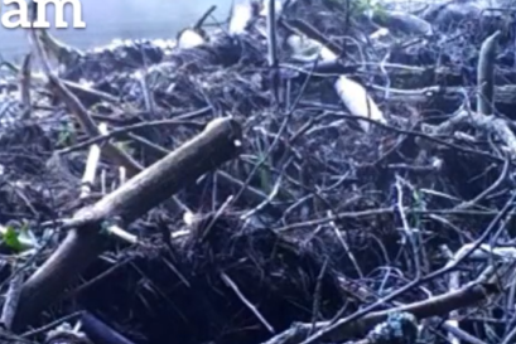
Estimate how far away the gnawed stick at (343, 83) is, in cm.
374.4
